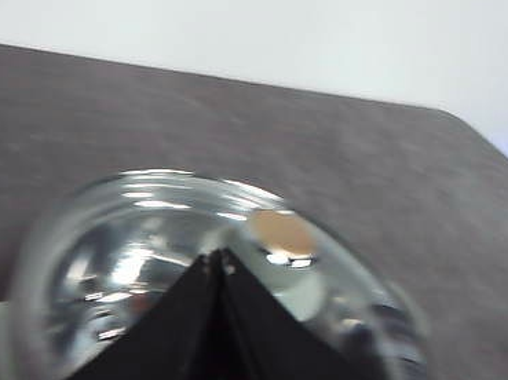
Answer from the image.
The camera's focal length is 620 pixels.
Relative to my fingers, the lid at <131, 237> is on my left.
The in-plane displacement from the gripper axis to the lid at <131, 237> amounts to 51 mm to the left and 112 mm down.
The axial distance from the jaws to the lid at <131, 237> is 216 mm.
